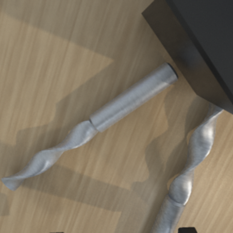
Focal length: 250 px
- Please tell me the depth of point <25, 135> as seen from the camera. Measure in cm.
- Estimated at 11 cm.
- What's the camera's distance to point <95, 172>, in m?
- It's about 0.12 m away.
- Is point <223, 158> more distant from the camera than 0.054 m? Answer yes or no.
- yes
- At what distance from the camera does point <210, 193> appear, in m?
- Maybe 0.12 m.
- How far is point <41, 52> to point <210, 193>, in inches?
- roughly 4 in
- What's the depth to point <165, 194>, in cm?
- It's 12 cm away.
